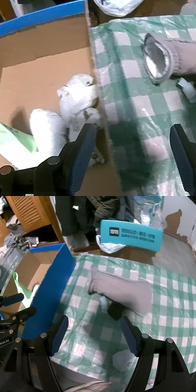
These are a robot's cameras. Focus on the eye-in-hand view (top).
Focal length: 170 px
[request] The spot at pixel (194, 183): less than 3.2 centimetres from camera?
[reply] no
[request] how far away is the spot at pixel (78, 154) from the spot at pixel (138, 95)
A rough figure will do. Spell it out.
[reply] twenty centimetres
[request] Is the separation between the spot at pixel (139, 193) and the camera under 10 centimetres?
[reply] no
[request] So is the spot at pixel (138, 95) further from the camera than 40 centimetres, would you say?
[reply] no
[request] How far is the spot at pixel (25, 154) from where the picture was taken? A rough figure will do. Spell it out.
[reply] twenty-one centimetres
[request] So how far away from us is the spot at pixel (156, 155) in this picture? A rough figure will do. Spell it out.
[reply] twenty-three centimetres
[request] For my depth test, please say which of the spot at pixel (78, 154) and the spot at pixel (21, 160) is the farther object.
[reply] the spot at pixel (21, 160)
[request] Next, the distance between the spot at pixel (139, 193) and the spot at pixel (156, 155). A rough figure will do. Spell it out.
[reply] six centimetres
